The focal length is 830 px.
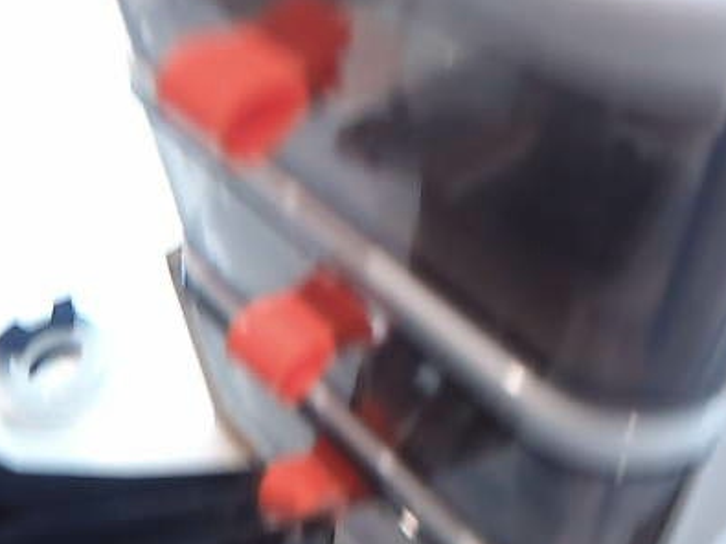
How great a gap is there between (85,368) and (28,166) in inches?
6.31

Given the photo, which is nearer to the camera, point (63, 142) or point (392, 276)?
point (392, 276)

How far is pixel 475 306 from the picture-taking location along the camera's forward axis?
0.368ft

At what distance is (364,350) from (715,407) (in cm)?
6.1

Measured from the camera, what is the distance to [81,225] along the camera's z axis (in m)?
0.43

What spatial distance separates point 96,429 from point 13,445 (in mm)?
34

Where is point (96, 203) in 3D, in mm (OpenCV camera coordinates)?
(-140, -36, 441)

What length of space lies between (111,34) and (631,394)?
53.5 centimetres

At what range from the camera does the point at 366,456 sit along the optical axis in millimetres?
157

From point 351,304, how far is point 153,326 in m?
0.26

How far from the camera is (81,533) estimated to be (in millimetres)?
155

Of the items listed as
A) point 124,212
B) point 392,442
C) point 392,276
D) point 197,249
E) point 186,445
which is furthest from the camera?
point 124,212

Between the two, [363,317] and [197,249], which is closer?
[363,317]

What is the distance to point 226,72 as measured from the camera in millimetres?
108

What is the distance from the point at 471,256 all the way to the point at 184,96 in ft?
0.14

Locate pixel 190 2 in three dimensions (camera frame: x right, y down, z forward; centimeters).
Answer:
(-2.8, -4.4, 13.9)

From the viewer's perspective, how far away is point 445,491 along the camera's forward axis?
5.58 inches

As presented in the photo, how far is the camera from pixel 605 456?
0.10 m

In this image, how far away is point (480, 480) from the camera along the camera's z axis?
130 mm

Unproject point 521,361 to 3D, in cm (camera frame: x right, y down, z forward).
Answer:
(2.1, 1.2, 10.9)

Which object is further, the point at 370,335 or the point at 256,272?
the point at 256,272

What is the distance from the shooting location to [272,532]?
16.5 centimetres

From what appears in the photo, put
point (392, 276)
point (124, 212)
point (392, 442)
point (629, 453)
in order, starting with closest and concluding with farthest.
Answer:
point (629, 453) < point (392, 276) < point (392, 442) < point (124, 212)
